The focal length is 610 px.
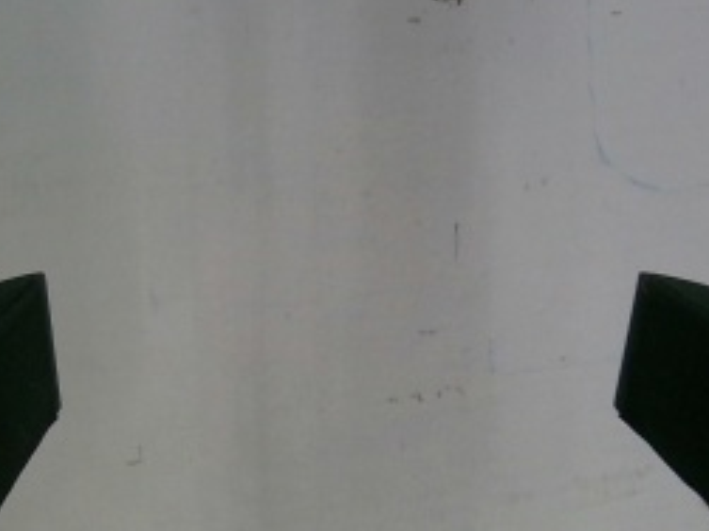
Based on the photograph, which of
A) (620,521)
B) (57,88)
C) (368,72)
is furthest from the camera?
(620,521)

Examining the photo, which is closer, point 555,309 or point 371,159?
point 371,159

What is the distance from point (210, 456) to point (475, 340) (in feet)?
0.394

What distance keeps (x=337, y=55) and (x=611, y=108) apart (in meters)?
0.119

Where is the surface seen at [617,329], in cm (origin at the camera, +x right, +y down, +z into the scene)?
(11.3, 2.8, 28.3)

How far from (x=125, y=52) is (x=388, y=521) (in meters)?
0.218

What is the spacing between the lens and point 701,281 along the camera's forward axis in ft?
0.954

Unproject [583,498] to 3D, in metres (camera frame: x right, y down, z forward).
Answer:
(0.101, 0.104, 0.287)

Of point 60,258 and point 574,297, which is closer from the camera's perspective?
point 60,258

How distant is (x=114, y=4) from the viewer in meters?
0.218

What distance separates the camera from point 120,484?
0.235 meters

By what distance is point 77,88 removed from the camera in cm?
21.7

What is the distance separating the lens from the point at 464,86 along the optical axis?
10.00 inches

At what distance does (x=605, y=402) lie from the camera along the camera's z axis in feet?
0.933

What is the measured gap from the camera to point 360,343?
0.833 ft

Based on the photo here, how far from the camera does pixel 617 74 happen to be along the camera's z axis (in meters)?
0.270

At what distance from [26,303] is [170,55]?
0.168m

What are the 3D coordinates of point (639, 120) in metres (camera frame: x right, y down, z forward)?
(0.119, -0.062, 0.275)

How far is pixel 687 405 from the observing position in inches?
3.59

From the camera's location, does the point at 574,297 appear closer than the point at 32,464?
No

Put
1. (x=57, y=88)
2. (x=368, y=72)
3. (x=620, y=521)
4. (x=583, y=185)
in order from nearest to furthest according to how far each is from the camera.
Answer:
(x=57, y=88), (x=368, y=72), (x=583, y=185), (x=620, y=521)

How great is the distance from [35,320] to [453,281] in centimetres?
19.7

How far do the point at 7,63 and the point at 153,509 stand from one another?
182 millimetres
